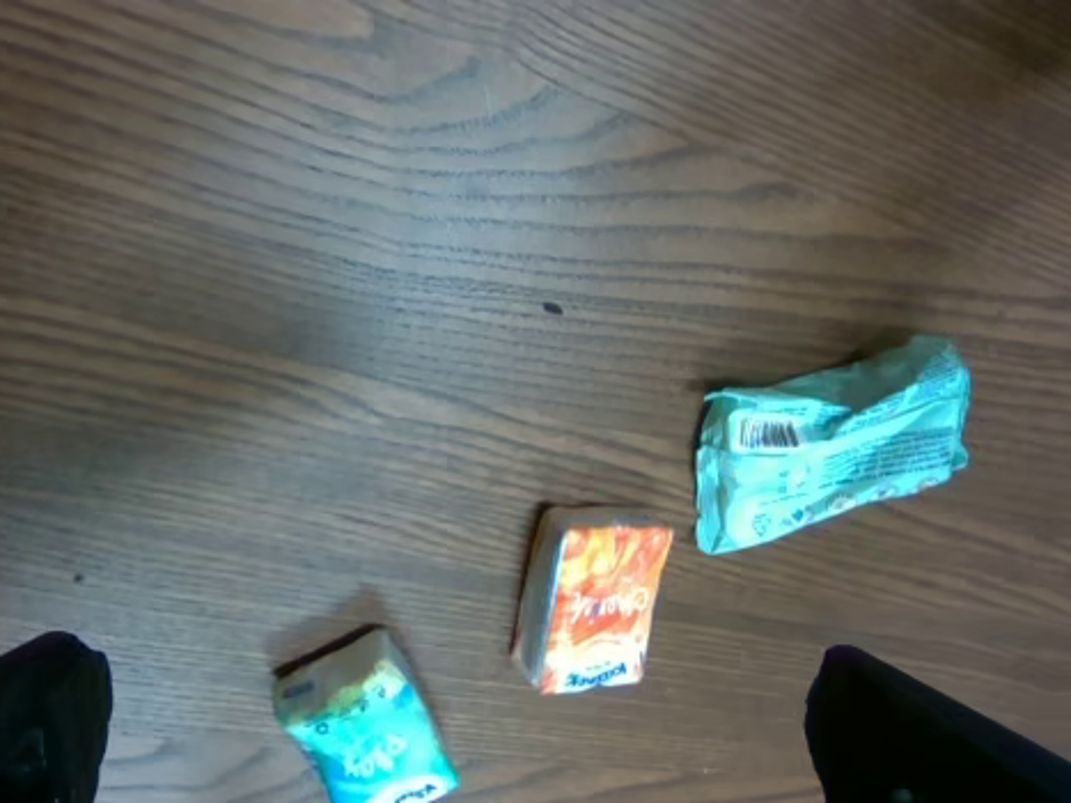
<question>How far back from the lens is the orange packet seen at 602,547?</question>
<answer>29.7 centimeters, roughly.</answer>
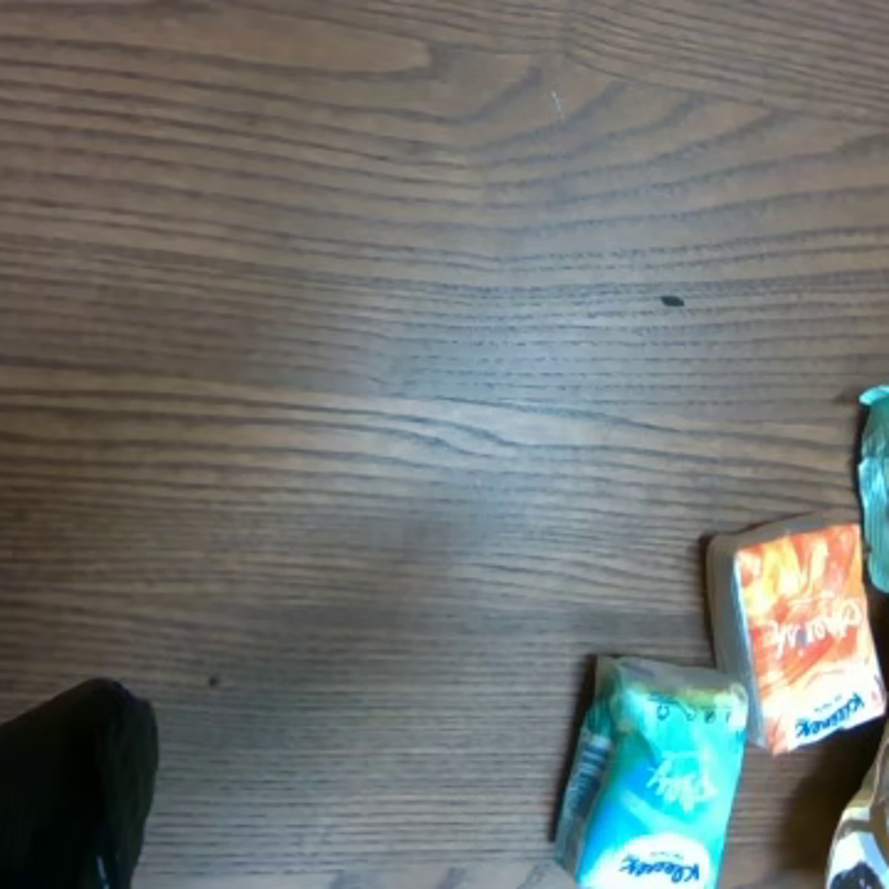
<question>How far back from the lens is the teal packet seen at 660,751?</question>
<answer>25.9 centimeters, roughly.</answer>
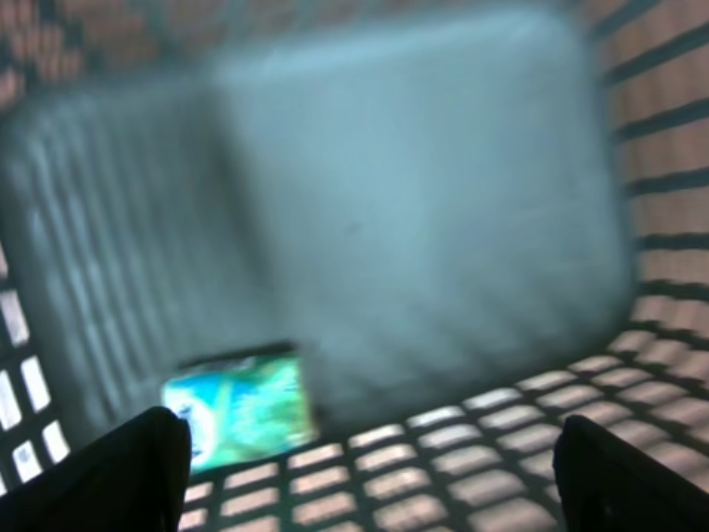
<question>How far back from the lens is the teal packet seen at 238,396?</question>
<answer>26.5 centimeters, roughly.</answer>
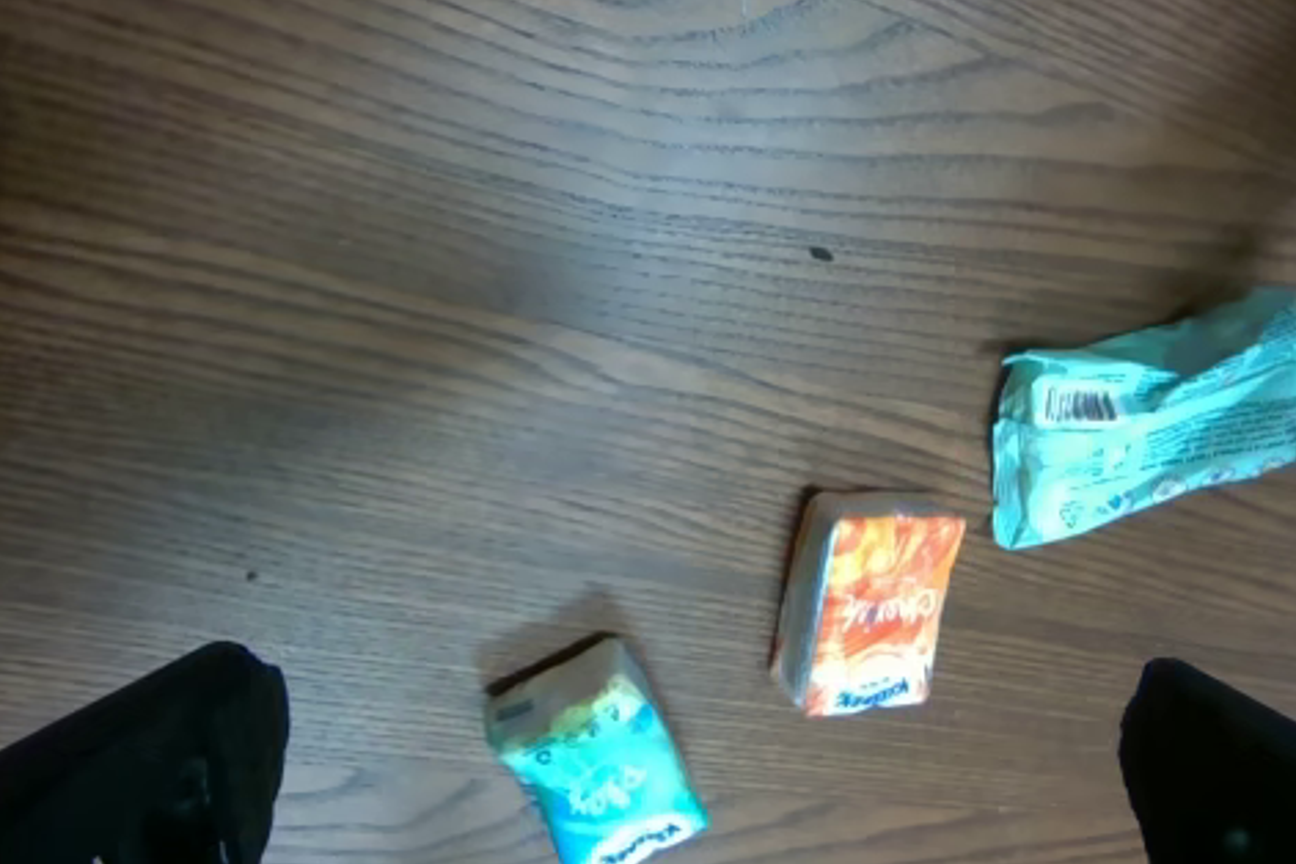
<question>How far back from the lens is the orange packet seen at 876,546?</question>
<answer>29.7 centimeters, roughly.</answer>
